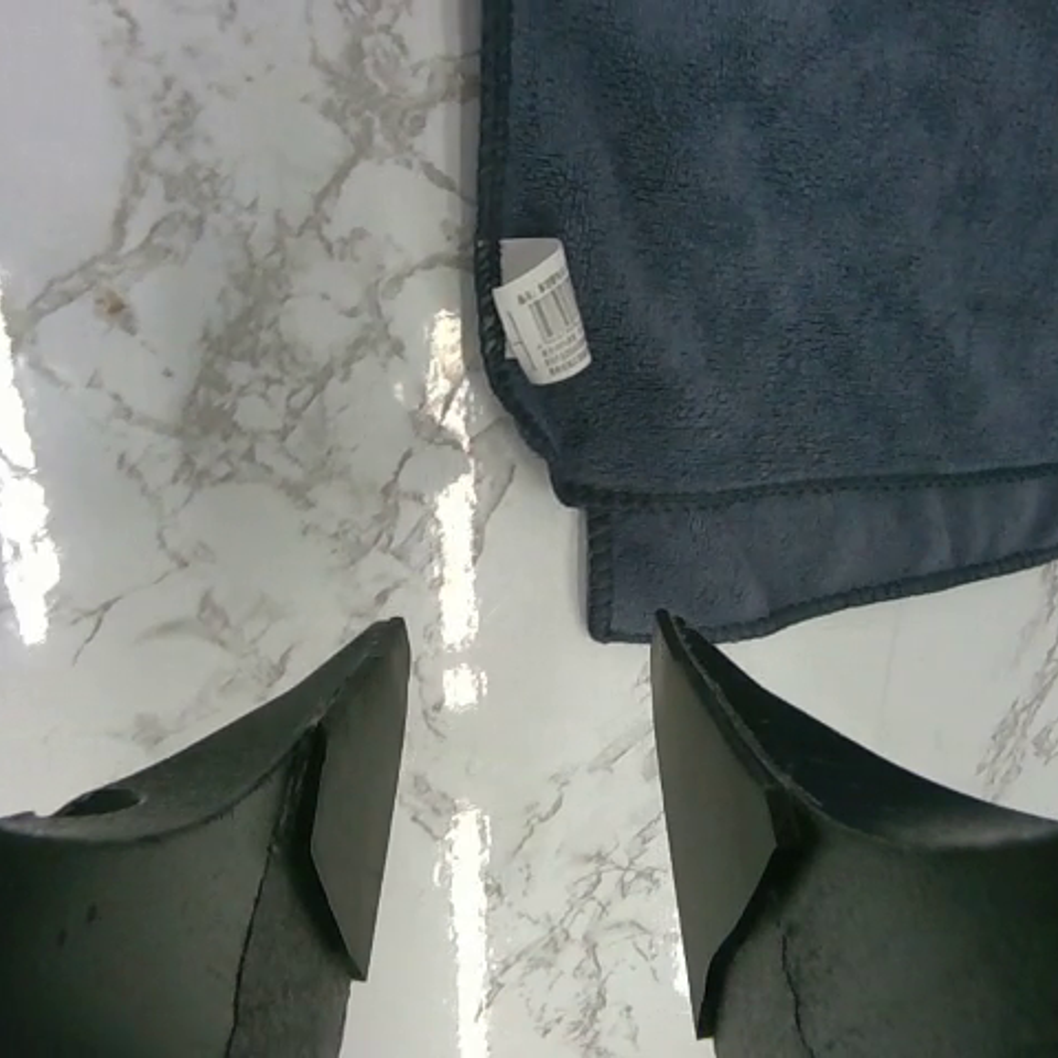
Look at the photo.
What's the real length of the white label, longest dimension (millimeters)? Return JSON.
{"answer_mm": 29}
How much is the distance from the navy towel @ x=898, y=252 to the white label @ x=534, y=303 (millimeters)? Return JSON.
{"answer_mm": 97}
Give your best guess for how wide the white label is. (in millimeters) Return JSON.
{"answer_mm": 16}
